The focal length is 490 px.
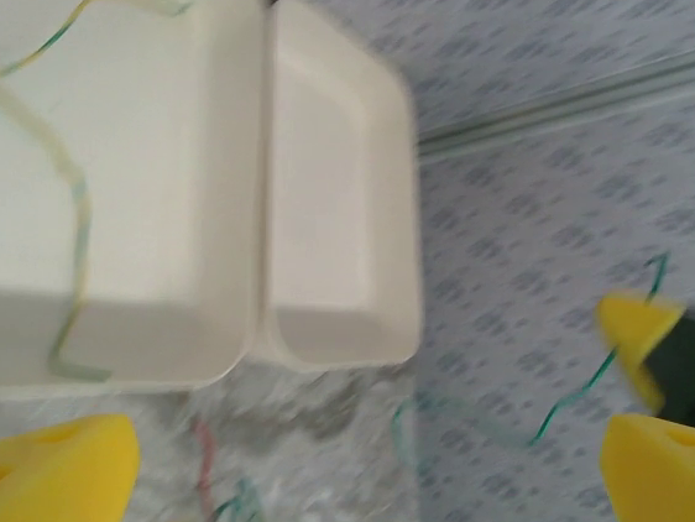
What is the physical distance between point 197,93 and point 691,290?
0.61 meters

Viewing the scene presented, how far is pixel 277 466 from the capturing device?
48.5 centimetres

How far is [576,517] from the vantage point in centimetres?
62.5

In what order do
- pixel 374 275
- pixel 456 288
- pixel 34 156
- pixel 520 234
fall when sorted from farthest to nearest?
pixel 456 288 → pixel 520 234 → pixel 374 275 → pixel 34 156

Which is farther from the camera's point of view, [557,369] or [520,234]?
[520,234]

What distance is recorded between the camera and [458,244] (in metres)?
0.78

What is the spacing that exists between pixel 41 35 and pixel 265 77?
0.540ft

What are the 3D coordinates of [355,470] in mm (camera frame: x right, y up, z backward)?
(10, -252, -582)

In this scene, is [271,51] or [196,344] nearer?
[196,344]

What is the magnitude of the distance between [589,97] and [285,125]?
426 millimetres

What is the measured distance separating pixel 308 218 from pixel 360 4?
23.3 cm

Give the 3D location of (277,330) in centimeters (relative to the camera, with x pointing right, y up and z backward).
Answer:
(-7.0, -7.0, -49.4)

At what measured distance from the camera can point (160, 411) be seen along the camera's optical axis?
1.288 ft

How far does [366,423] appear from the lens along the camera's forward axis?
609mm

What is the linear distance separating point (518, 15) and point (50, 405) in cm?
56.1

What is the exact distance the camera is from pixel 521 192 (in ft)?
2.38

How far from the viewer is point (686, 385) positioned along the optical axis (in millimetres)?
232

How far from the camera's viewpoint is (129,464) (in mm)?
94

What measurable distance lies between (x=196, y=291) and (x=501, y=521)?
1.827ft

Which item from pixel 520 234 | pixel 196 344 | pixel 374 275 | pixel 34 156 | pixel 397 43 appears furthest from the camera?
pixel 520 234

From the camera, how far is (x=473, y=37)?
55.3cm

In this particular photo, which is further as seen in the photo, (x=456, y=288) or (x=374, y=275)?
(x=456, y=288)

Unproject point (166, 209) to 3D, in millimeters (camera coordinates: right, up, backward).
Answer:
(-153, 44, -414)
